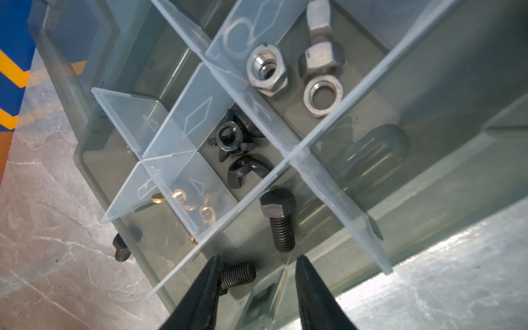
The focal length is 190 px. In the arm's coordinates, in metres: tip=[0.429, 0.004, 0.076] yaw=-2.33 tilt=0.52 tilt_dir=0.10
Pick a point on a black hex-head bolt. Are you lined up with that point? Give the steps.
Black hex-head bolt: pixel (277, 201)
Spot straight below the gripper: (279, 228)
Error right in the image ≈ 0.001 m
Error up in the image ≈ 0.021 m
Image right, in the arm's axes = (cos(yaw), sin(yaw)) = (cos(-2.33), sin(-2.33)) = (-0.688, -0.725)
Image up, in the arm's axes = (-sin(yaw), cos(yaw)) = (0.725, -0.688)
Move = error right × image right + error up × image up = 0.001 × (-0.688, -0.725) + 0.021 × (0.725, -0.688) = (0.015, -0.015) m
Target = tip + move = (0.429, 0.004) + (0.015, -0.015) = (0.444, -0.011) m
Distance to move = √(0.015² + (-0.015)²) = 0.021 m
Lined up (within 0.02 m)? 0.021 ≥ 0.02, so no
